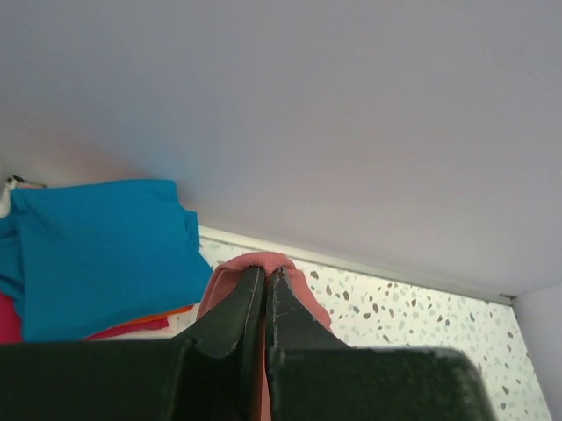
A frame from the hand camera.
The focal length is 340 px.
Looking at this photo, what's the depth of the point at (529,210)? A rough figure will do. Estimated at 583 mm.
I want to know how far the point at (53,307) is from the camera. A rough figure will do. About 378 mm.
Quick one: depth of the point at (482,44)? A rough figure will do. It's roughly 342 mm from the lens.
Depth of the point at (39,21) from the viewer? A rough figure will do. The depth is 334 mm.
If I'm looking through this camera, how far away is the point at (91,306)? A rough figure will do. Maybe 394 mm.
Could you estimate how far the point at (122,244) is from the camera? A rough figure will do. It's roughly 452 mm from the lens.
